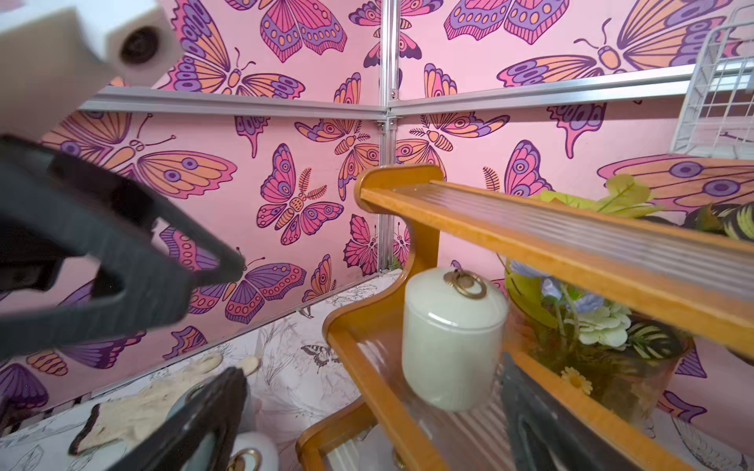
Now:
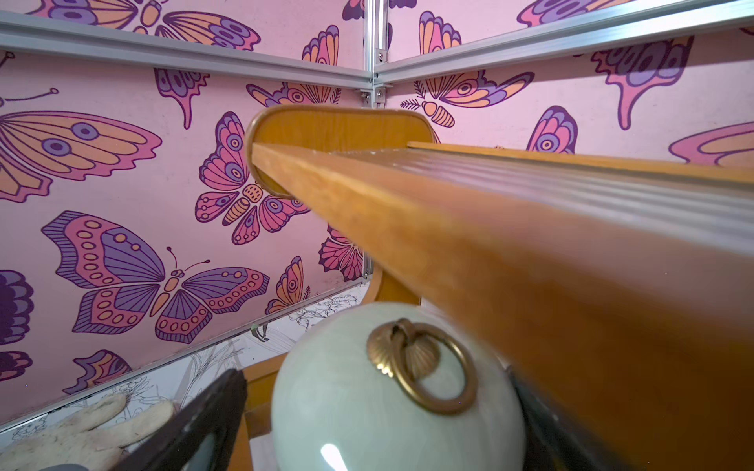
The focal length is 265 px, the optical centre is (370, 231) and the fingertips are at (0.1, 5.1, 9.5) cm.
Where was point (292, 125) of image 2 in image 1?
[378, 178]
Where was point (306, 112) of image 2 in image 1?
[385, 171]
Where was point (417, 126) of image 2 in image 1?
[435, 171]
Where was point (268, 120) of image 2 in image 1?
[368, 177]
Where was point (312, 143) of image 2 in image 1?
[385, 186]
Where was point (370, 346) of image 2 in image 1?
[445, 278]
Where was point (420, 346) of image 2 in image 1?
[465, 278]
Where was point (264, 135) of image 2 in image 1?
[365, 184]
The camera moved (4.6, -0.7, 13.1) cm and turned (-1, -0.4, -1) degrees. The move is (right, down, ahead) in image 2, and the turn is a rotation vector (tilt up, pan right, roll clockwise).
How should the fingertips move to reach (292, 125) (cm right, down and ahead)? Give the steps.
In image 1: (378, 178)
Lens distortion: small
Without the rotation = (378, 178) rotated by (1, 0.4, 1) degrees = (381, 173)
Shift in x = 381 − 292 = 89 px
Pixels from centre = 381 − 370 = 11 px
Depth = (focal length × move right − pixels from centre × move ahead) ÷ shift = (265 × 4.6 − 11 × 13.1) ÷ 89 = (1219 − 144.1) ÷ 89 = 1074.9 ÷ 89 = 12.1 cm
Right of the camera ≈ -3.6 cm
Down from the camera ≈ -4.5 cm
Offset = (right, down, depth) − fingertips = (-3.6, -4.5, 12.1) − (0.1, 5.1, 9.5) = (-3.7, -9.6, 2.6) cm
If I closed now, would that point be between the fingertips? no
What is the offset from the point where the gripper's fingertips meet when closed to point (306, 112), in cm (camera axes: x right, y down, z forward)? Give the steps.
In image 1: (385, 171)
Lens distortion: small
Without the rotation = (385, 171) rotated by (1, 0.4, 1) degrees = (388, 166)
Shift in x = 388 − 306 = 82 px
Pixels from centre = 388 − 370 = 18 px
Depth = (focal length × move right − pixels from centre × move ahead) ÷ shift = (265 × 4.6 − 18 × 13.1) ÷ 82 = (1219 − 235.8) ÷ 82 = 983.2 ÷ 82 = 12.0 cm
Right of the camera ≈ -2.9 cm
Down from the camera ≈ -5.0 cm
Offset = (right, down, depth) − fingertips = (-2.9, -5.0, 12.0) − (0.1, 5.1, 9.5) = (-3.0, -10.1, 2.5) cm
If I closed now, would that point be between the fingertips? no
